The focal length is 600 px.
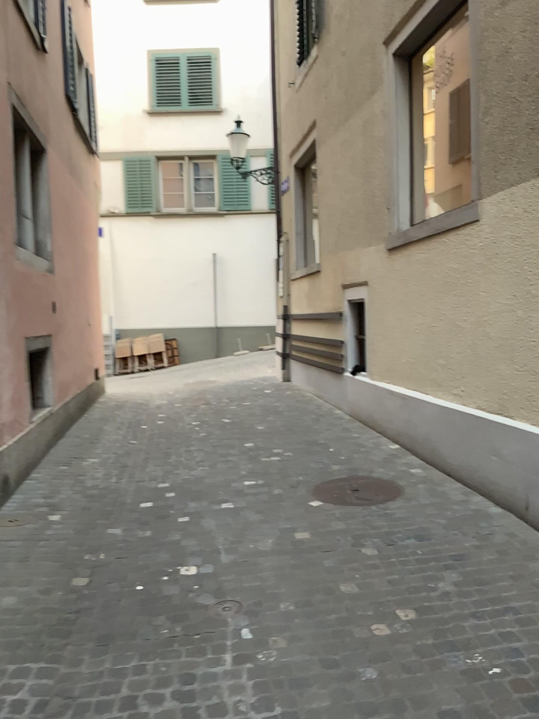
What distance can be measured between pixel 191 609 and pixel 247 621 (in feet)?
1.01

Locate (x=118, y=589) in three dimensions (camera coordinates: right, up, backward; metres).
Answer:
(-0.81, -1.23, -3.19)

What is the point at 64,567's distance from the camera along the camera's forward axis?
344cm

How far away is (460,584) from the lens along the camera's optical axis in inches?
121

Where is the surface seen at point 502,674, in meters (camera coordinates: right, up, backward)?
(0.91, -1.24, -2.36)

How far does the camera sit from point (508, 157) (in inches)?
155

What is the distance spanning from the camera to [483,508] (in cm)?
410

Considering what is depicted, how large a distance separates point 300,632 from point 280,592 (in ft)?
1.24

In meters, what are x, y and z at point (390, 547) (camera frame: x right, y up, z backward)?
(0.70, -1.12, -3.55)

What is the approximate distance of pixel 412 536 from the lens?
145 inches

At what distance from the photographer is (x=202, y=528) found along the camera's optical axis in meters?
4.02

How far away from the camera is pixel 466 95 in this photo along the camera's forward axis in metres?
4.69

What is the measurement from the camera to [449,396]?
488cm

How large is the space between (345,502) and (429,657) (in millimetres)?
1882

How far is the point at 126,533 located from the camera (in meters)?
3.95

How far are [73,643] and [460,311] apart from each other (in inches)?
135
